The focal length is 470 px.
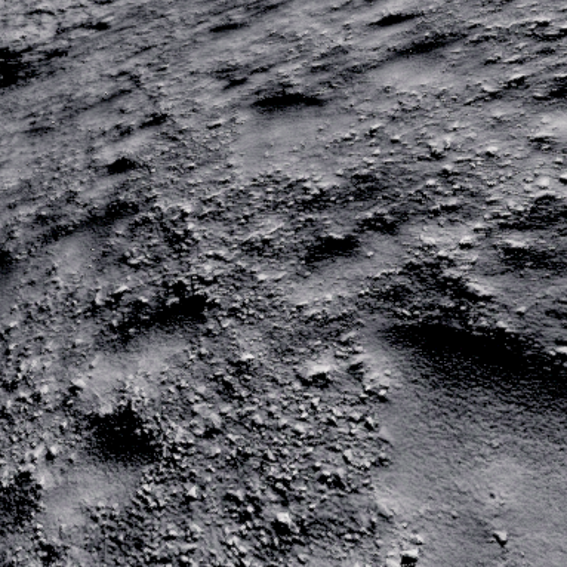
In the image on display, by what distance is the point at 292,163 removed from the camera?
468cm

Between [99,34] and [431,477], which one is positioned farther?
[99,34]

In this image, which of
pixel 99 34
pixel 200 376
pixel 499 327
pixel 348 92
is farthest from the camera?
pixel 99 34

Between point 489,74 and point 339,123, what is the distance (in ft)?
4.88

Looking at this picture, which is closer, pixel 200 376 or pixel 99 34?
pixel 200 376

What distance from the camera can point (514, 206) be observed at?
3200 mm

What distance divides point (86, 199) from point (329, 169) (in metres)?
3.44

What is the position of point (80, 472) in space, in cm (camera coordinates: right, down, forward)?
(-136, 127, 332)

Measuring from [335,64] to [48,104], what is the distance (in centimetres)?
718

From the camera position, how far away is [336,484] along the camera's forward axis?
2548 millimetres

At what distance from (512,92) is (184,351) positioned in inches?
139

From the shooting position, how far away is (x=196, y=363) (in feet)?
11.5

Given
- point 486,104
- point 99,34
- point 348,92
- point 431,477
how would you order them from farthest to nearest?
point 99,34 → point 348,92 → point 486,104 → point 431,477

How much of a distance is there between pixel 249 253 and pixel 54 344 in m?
1.98

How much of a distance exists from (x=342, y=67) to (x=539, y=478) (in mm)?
5003

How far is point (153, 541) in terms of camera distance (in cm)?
279

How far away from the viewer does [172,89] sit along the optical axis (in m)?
7.56

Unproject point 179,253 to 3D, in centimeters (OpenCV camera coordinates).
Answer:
(-97, -29, 448)

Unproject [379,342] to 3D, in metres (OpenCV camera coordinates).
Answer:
(0.61, 0.36, 2.97)

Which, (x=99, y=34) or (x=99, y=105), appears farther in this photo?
(x=99, y=34)

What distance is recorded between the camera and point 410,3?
6.14m

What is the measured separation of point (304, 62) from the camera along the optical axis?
621 cm

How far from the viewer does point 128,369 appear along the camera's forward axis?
3775 millimetres
